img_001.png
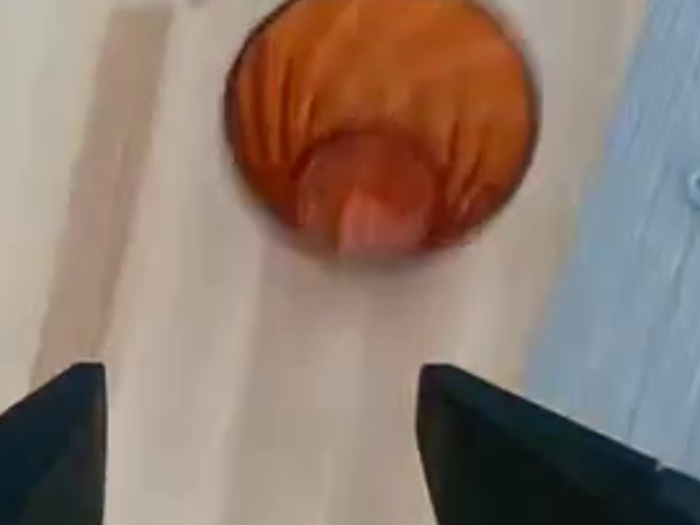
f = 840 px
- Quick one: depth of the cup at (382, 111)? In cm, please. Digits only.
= 24.0
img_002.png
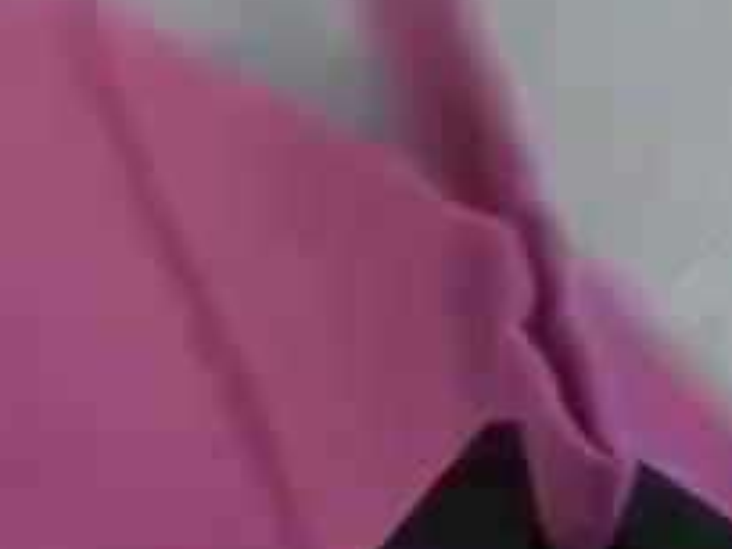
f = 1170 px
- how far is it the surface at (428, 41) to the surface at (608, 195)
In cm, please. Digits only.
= 6.8
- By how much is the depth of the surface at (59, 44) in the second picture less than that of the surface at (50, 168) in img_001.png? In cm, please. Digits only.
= 5.5
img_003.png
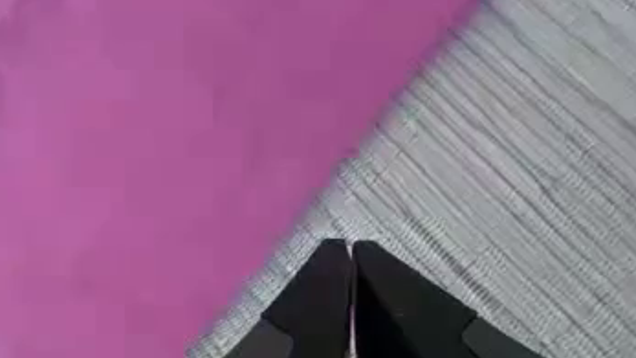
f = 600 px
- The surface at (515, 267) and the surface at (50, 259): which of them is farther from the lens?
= surface at (50, 259)
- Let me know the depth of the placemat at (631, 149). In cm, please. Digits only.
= 12.8
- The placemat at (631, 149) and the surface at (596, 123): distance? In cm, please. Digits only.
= 0.9
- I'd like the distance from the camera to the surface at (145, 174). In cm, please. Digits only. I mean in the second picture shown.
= 30.3
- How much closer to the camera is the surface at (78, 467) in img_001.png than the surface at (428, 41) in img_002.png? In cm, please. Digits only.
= 24.3
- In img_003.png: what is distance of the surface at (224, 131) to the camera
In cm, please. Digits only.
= 16.5
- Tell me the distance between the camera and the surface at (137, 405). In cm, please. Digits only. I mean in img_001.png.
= 34.1
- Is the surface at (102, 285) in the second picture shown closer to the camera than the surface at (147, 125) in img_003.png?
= No
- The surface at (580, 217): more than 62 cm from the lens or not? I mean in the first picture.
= No
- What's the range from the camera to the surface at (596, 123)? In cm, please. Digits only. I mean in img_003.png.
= 13.0
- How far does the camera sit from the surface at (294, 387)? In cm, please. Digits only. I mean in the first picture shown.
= 34.4
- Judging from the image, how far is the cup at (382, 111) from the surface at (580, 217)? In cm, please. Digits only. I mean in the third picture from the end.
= 14.6
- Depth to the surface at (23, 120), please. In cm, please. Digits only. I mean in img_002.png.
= 30.1
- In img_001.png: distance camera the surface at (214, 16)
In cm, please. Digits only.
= 37.4
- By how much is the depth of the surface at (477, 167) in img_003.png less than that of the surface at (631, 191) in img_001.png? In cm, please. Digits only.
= 22.0
